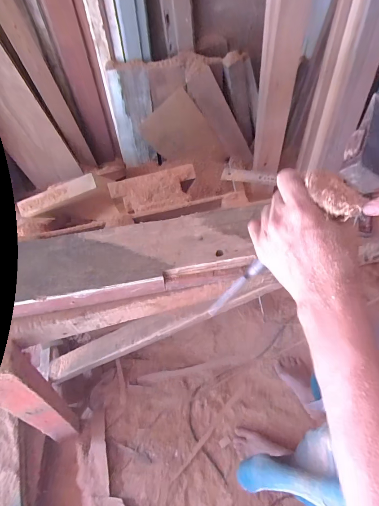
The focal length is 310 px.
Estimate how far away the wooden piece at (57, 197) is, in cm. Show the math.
Edges: (20, 213), (93, 177)
Real span ≈ 18.1 cm
Span in pixels = sqrt((93 - 20)^2 + (213 - 177)^2) = 81 px
Depth = focal length * real span / span in pixels = 310 * 18.1 / 81 = 69.3 cm
